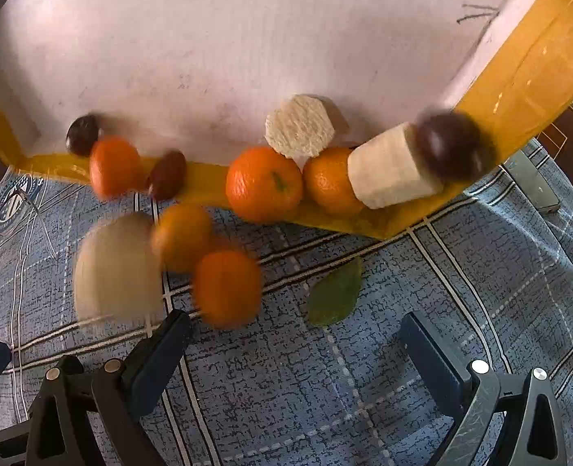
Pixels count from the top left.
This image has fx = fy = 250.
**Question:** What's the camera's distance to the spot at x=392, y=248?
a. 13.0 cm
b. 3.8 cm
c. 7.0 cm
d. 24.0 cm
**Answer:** a.

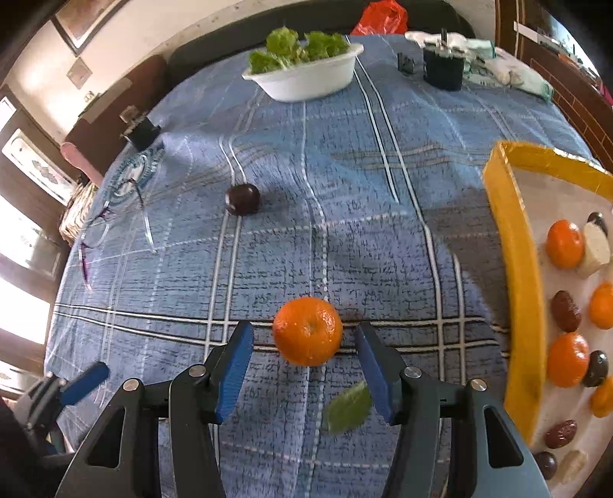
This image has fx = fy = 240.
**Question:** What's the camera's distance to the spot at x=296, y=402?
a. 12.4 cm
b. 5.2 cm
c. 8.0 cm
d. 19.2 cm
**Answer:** a.

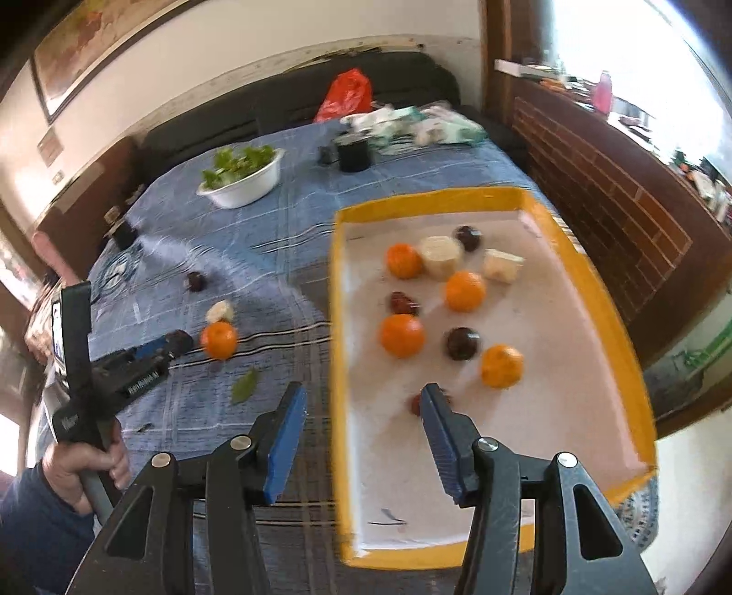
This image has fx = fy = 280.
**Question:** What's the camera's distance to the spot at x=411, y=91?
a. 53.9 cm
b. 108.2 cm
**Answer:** b.

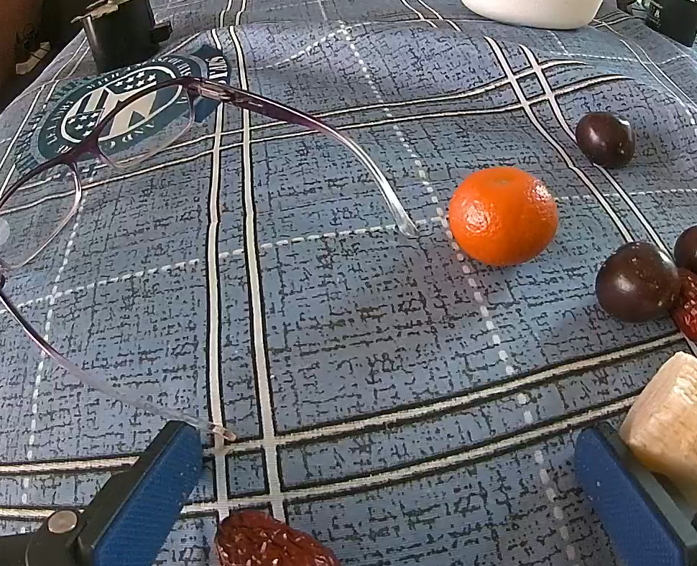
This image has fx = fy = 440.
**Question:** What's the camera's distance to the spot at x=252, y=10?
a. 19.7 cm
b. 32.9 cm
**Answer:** b.

